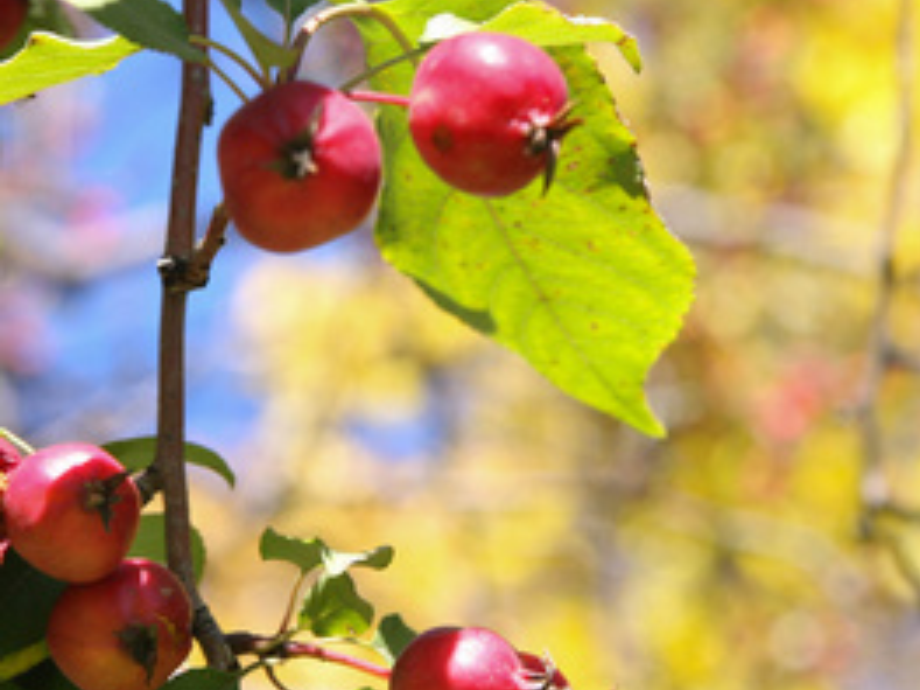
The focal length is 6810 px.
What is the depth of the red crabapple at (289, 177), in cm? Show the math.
Opposite edges: (298, 80), (298, 252)
Physical size ≈ 2.7 cm
Apparent size = 252 - 80 = 172 px
Depth = focal length × physical size / apparent size = 6810 × 2.7 / 172 = 106.9 cm
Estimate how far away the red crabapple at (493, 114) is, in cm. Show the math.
Opposite edges: (407, 120), (579, 121)
Physical size ≈ 2.7 cm
Apparent size = √((579 - 407)² + (121 - 120)²) = 172 px
Depth = focal length × physical size / apparent size = 6810 × 2.7 / 172 = 106.9 cm
